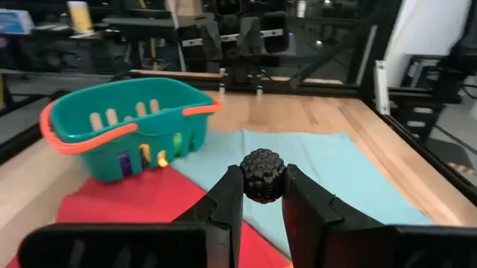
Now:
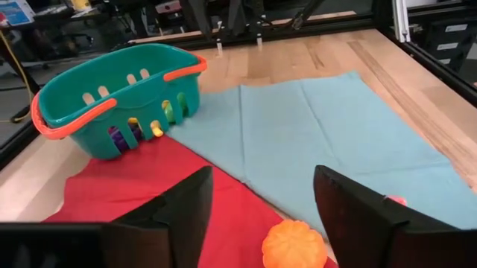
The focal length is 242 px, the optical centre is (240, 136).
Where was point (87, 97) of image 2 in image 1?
[95, 117]
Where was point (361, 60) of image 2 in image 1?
[349, 124]
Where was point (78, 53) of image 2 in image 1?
[61, 69]
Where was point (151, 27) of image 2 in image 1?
[146, 60]
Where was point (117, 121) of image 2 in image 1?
[131, 146]
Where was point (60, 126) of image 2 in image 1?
[75, 142]
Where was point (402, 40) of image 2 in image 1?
[383, 113]
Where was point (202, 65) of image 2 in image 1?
[216, 106]
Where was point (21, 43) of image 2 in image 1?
[5, 50]
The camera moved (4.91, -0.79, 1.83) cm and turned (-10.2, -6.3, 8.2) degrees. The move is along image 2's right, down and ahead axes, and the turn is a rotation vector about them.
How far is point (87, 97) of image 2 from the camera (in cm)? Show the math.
In image 1: (95, 117)
Lens distortion: small
Without the rotation = (95, 117) rotated by (10.2, 6.3, -8.2) degrees = (122, 94)
Parallax in x = 122 - 87 = 35 px
Pixels from centre = 122 - 240 = -118 px
Depth = (focal length * move right - pixels from centre * move ahead) / parallax = (242 * 4.91 - (-118) * 1.83) / 35 = (1188.22 - (-215.94)) / 35 = 1404.16 / 35 = 40.1 cm
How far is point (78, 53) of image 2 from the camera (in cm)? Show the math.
In image 1: (61, 69)
Lens distortion: small
Without the rotation = (61, 69) rotated by (10.2, 6.3, -8.2) degrees = (80, 52)
Parallax in x = 80 - 78 = 2 px, too small to triangulate
Depth by eye ~ 336.0 cm
